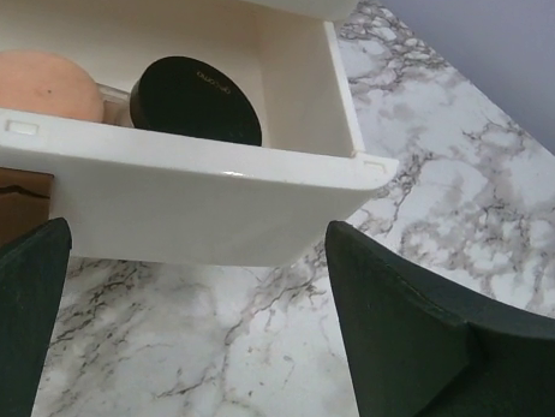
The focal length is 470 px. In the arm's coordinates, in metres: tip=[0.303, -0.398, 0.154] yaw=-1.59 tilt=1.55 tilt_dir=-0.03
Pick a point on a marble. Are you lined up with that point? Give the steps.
Marble: at (172, 359)
Spot straight below the gripper: (126, 361)
Error right in the picture ≈ 0.025 m
Error up in the picture ≈ 0.003 m
Picture right, in the arm's axes = (cos(yaw), sin(yaw)) = (cos(-1.59), sin(-1.59)) = (-0.019, -1.000)
Picture up, in the arm's axes = (-sin(yaw), cos(yaw)) = (1.000, -0.019)
Move = error right · picture right + error up · picture up = 0.025 · (-0.019, -1.000) + 0.003 · (1.000, -0.019) = (0.003, -0.025) m
Goal = tip + move = (0.303, -0.398) + (0.003, -0.025) = (0.306, -0.423) m
Length of the move = √(0.003² + (-0.025)²) = 0.025 m
Lined up (within 0.02 m)? 0.025 ≥ 0.02, so no
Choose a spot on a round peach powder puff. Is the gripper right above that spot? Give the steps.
Round peach powder puff: at (34, 82)
Spot straight below the gripper: (126, 361)
Error right in the picture ≈ -0.065 m
Error up in the picture ≈ 0.074 m
Picture right, in the arm's axes = (cos(yaw), sin(yaw)) = (cos(-1.59), sin(-1.59)) = (-0.019, -1.000)
Picture up, in the arm's axes = (-sin(yaw), cos(yaw)) = (1.000, -0.019)
Move = error right · picture right + error up · picture up = -0.065 · (-0.019, -1.000) + 0.074 · (1.000, -0.019) = (0.075, 0.064) m
Goal = tip + move = (0.303, -0.398) + (0.075, 0.064) = (0.378, -0.334) m
Length of the move = √(0.075² + 0.064²) = 0.099 m
Lined up (within 0.02 m)? 0.099 ≥ 0.02, so no
